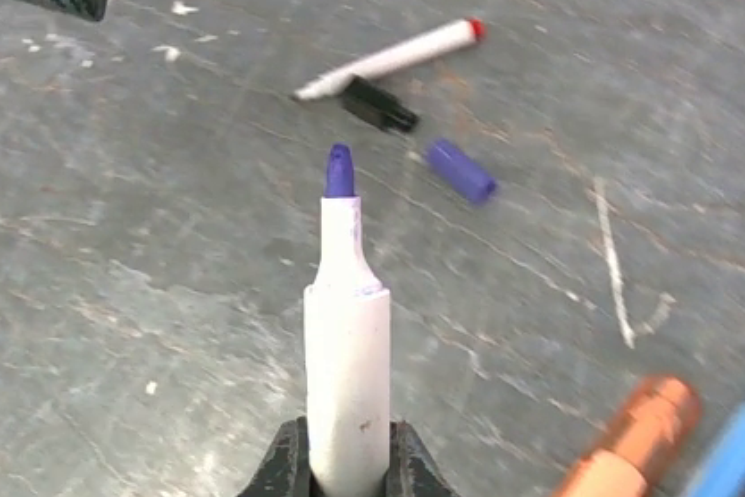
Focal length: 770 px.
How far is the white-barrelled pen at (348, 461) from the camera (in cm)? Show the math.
Physical size ≈ 1.1 cm
Opposite edges: (309, 461), (386, 461)
Size in pixels = 386 - 309 = 77 px
Distance = focal length * physical size / size in pixels = 770 * 1.1 / 77 = 11.0 cm
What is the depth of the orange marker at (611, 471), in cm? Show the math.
Physical size ≈ 2.3 cm
Opposite edges: (588, 454), (644, 496)
Size in pixels = sqrt((644 - 588)^2 + (496 - 454)^2) = 70 px
Distance = focal length * physical size / size in pixels = 770 * 2.3 / 70 = 25.3 cm
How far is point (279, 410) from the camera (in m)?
0.30
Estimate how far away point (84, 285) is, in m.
0.33
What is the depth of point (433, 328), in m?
0.30
